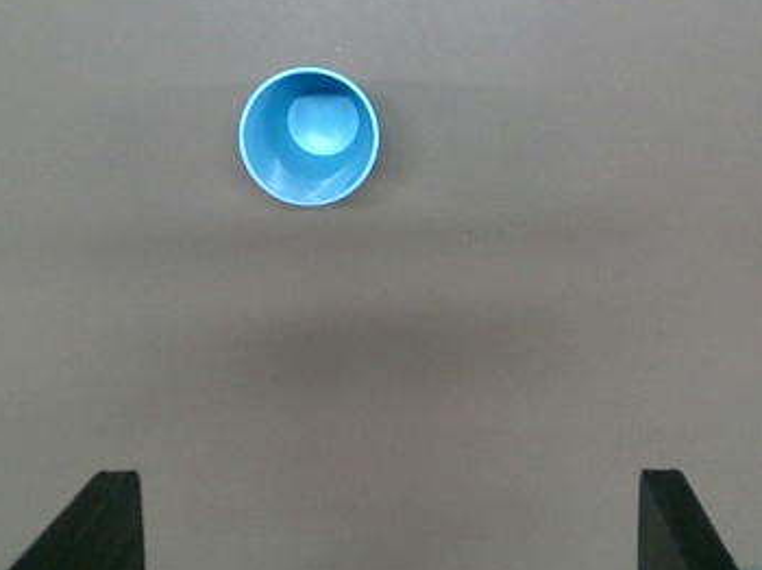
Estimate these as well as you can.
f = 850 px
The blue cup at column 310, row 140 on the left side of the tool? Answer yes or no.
Yes.
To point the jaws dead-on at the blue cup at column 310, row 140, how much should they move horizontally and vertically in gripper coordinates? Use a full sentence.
Aligning the claw with the blue cup at column 310, row 140 in the end effector's frame takes 3.3 in left and 1.8 in up.
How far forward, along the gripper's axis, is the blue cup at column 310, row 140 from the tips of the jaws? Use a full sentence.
The forward distance from the fingertips along the gripper's pointing direction to the blue cup at column 310, row 140 is 16.5 in.
